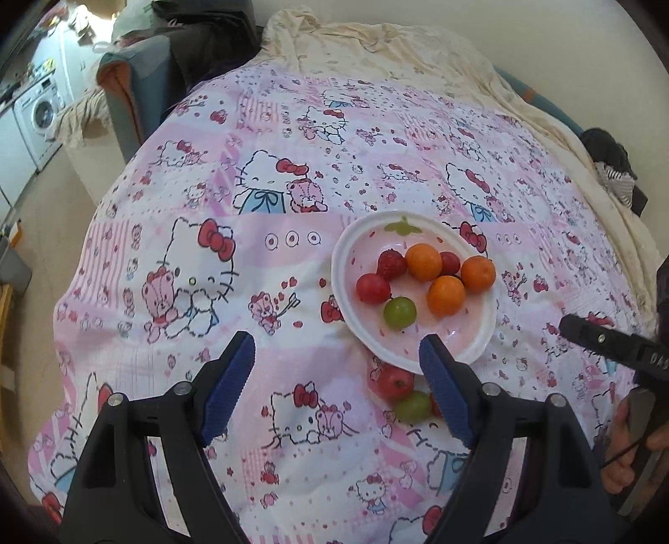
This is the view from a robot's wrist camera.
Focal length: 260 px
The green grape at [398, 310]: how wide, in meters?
Best guess: 0.032 m.

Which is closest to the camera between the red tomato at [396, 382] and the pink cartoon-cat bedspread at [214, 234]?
That's the red tomato.

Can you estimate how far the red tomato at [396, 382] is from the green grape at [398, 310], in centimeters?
~7.1 cm

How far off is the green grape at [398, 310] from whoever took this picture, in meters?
Its depth is about 0.236 m.

